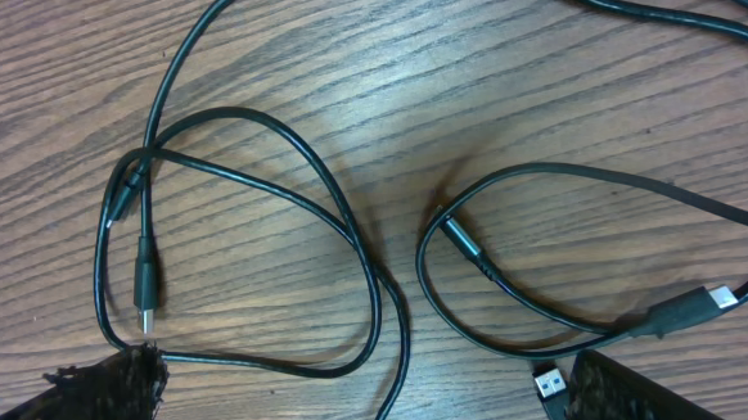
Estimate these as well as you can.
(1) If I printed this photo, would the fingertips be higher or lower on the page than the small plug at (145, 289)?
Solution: The fingertips are lower in the photo.
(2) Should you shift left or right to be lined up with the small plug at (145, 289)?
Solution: Left, as far as I can tell.
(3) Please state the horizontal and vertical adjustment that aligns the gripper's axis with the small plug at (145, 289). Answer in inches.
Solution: It's 4 inches to the left and 2 inches down in the gripper's frame.
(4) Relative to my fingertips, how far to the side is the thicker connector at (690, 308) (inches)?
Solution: 5 inches to the right, roughly.
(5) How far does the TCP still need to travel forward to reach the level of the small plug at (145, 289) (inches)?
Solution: 4 inches ahead.
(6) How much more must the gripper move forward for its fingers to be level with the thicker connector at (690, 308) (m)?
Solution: Roughly 0.07 metres.
